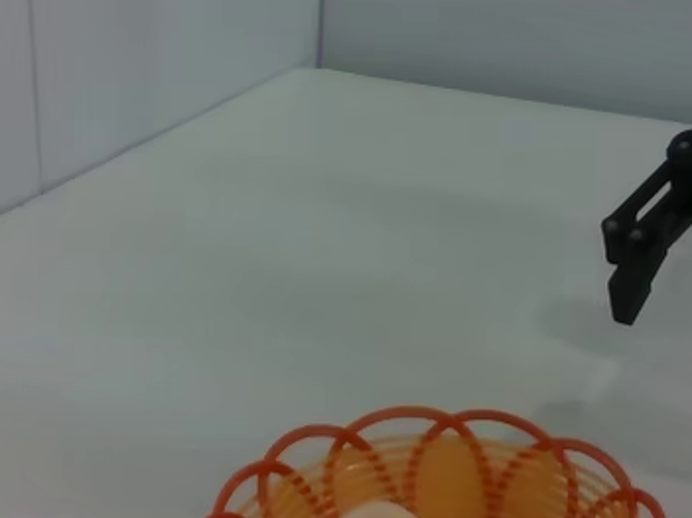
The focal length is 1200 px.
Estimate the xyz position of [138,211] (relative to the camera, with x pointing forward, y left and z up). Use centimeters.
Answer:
(68.0, 11.8, 2.7)

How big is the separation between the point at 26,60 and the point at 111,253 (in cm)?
11.7

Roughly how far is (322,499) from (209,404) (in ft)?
0.365

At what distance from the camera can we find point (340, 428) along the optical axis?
0.406 m

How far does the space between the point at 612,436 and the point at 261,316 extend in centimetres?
17.3

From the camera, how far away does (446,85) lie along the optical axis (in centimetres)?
96.4

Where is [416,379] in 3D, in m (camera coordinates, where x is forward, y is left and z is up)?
(0.525, -0.031, -0.053)

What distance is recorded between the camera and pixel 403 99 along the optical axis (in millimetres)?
931

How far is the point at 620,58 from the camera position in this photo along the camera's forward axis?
0.910m

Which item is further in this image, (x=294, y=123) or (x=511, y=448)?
(x=294, y=123)

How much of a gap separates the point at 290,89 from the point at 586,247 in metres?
0.333

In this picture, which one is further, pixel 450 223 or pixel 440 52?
pixel 440 52

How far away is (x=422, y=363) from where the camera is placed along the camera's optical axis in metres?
0.539

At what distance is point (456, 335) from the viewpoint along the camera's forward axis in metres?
0.567

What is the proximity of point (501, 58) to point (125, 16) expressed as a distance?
331 mm

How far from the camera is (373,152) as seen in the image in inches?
31.71

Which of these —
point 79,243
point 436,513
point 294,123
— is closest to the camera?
point 436,513

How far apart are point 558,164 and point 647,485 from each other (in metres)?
0.379

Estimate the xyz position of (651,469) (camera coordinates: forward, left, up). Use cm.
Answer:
(47.5, -12.0, -8.3)

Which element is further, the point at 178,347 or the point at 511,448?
the point at 178,347

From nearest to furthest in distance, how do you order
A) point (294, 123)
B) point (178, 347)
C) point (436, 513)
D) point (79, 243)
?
point (436, 513)
point (178, 347)
point (79, 243)
point (294, 123)

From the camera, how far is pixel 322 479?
39.8 centimetres

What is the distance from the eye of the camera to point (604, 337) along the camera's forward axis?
577 millimetres
